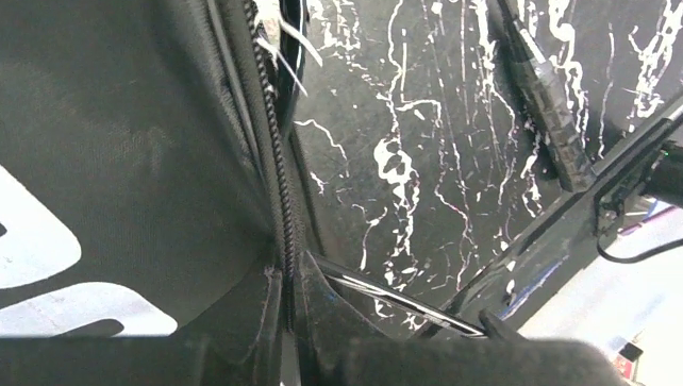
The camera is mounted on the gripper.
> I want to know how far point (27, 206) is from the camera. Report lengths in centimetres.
About 17.1 centimetres from the camera.
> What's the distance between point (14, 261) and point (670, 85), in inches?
approx 23.4 inches
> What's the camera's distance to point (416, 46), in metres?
It's 0.280 metres away.
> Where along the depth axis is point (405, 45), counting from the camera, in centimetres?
Close to 27.5 centimetres.
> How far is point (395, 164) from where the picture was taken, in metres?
About 0.312 metres from the camera.
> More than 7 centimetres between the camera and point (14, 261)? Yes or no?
Yes
